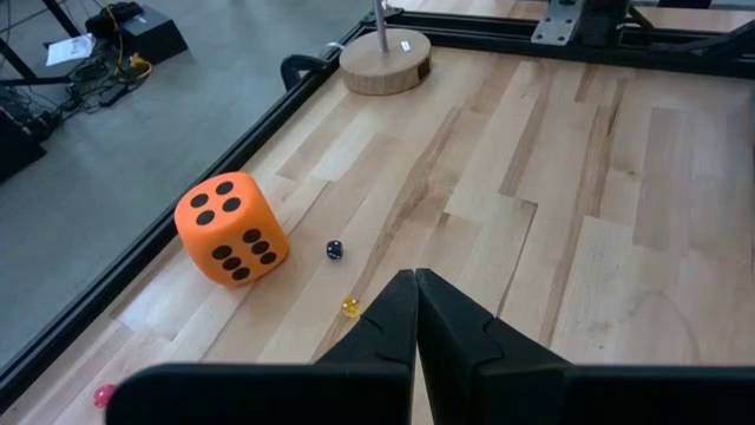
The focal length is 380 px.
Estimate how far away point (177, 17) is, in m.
3.30
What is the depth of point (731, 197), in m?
0.36
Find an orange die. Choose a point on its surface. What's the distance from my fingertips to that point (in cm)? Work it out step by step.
Where the fingertips would meet: pixel (416, 282), depth ≈ 11.0 cm
Orange die: pixel (231, 235), depth ≈ 33.2 cm
Forward = object depth - fingertip depth = 33.2 - 11.0 = 22.2 cm
Right of the fingertips ≈ -14.0 cm
Down from the fingertips ≈ -0.2 cm
Distance = √(forward² + right² + down²) = √(22.2² + (-14.0)² + (-0.2)²) = 26.2 cm
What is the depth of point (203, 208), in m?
0.34
